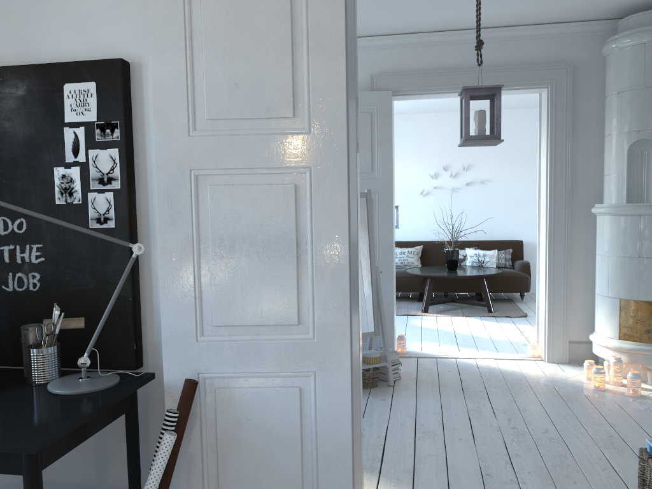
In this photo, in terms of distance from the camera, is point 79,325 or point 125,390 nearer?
point 125,390

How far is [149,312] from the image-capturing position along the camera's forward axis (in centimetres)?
219

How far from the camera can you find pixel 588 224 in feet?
15.6

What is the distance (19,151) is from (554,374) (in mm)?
4033

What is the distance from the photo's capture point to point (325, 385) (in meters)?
2.00

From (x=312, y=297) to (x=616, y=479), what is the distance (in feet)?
6.27

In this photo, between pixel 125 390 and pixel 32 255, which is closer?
pixel 125 390

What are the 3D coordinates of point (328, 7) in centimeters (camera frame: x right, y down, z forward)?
(1, -83, 190)

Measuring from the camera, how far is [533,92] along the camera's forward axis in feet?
16.0

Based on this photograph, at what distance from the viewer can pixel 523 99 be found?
7818mm

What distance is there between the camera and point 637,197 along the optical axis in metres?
4.26

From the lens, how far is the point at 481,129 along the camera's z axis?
3.22 meters

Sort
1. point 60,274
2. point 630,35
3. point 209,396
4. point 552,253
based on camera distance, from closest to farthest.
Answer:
point 209,396, point 60,274, point 630,35, point 552,253

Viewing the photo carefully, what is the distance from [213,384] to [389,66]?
12.2 feet

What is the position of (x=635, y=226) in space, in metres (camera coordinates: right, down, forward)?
(2.27, -0.21, 4.14)

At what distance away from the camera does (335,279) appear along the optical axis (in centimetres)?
197

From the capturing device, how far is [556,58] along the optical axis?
4.68m

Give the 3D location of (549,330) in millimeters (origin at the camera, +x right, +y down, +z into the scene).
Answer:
(1904, 642, 4817)

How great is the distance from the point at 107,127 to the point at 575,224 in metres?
3.96

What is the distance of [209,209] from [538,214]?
3856 millimetres

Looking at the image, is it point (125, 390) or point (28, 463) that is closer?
point (28, 463)

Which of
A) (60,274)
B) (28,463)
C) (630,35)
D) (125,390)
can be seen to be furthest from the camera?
(630,35)

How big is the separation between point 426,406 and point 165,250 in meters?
2.46
